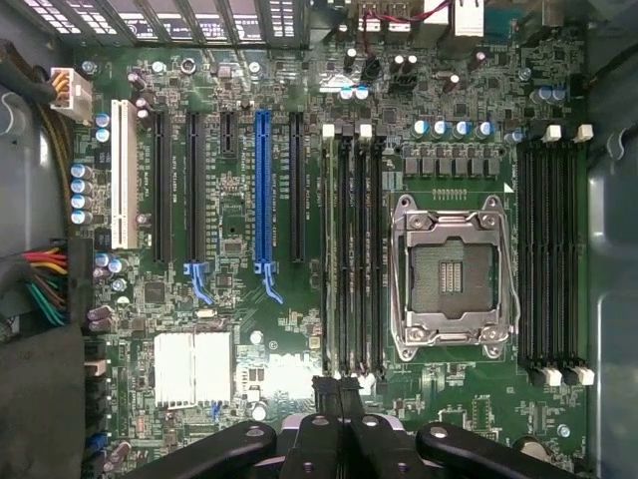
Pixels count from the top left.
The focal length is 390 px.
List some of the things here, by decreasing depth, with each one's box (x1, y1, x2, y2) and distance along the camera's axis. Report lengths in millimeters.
1. cylindrical capacitor: [529, 87, 552, 104]; 243 mm
2. black PCIe slot: [352, 140, 369, 369]; 243 mm
3. cylindrical capacitor: [475, 122, 493, 140]; 241 mm
4. cylindrical capacitor: [452, 121, 470, 140]; 241 mm
5. black PCIe slot: [289, 113, 306, 262]; 239 mm
6. cylindrical capacitor: [443, 74, 461, 94]; 239 mm
7. black PCIe slot: [185, 113, 206, 263]; 238 mm
8. cylindrical capacitor: [468, 51, 487, 72]; 238 mm
9. black RAM slot: [220, 112, 237, 156]; 236 mm
10. cylindrical capacitor: [390, 55, 405, 74]; 236 mm
11. blue expansion slot: [254, 110, 283, 304]; 234 mm
12. cylindrical capacitor: [344, 48, 357, 70]; 234 mm
13. black PCIe slot: [153, 112, 172, 262]; 233 mm
14. cylindrical capacitor: [108, 257, 129, 274]; 232 mm
15. cylindrical capacitor: [95, 128, 110, 143]; 231 mm
16. cylindrical capacitor: [71, 164, 93, 180]; 231 mm
17. cylindrical capacitor: [70, 179, 93, 195]; 230 mm
18. cylindrical capacitor: [71, 211, 93, 226]; 230 mm
19. cylindrical capacitor: [71, 195, 93, 210]; 230 mm
20. white PCI slot: [111, 100, 138, 249]; 226 mm

